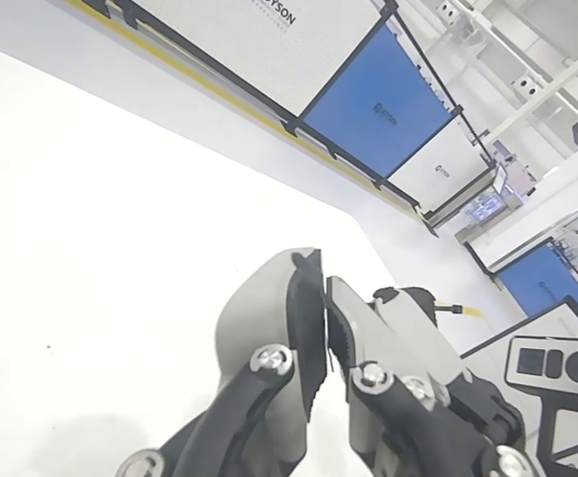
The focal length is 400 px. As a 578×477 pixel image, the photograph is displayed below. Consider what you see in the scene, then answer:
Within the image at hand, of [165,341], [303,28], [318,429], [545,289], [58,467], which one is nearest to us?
[58,467]

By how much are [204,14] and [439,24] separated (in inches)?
151.26

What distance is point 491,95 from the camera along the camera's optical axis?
4.359m

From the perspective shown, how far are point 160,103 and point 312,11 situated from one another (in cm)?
90.6

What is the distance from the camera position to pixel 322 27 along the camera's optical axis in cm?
206.9

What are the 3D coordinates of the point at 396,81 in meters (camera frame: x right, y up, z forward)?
(0.653, 0.942, 2.357)

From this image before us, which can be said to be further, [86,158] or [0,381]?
[86,158]

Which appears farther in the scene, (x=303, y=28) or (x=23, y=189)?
(x=303, y=28)

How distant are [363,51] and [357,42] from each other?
0.199ft

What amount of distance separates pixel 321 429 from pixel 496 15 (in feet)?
18.895

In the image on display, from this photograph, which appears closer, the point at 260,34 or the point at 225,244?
the point at 225,244

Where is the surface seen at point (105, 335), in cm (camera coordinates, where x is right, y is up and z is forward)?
(-12.7, -6.7, 26.8)

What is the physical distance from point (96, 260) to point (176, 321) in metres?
0.076

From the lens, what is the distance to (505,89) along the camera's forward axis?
428.1 centimetres

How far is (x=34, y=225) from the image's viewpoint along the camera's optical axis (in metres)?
0.289

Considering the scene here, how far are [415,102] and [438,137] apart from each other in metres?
0.402

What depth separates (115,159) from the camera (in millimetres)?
394

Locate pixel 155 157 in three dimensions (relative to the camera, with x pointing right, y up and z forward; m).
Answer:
(-0.146, 0.087, 0.442)

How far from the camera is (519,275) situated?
137.66 inches

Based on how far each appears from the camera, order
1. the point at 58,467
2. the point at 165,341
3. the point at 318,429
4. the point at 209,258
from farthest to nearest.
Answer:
the point at 209,258, the point at 318,429, the point at 165,341, the point at 58,467

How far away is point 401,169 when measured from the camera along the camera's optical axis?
116.33 inches

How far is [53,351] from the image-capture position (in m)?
0.239

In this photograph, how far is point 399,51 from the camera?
2.205 metres
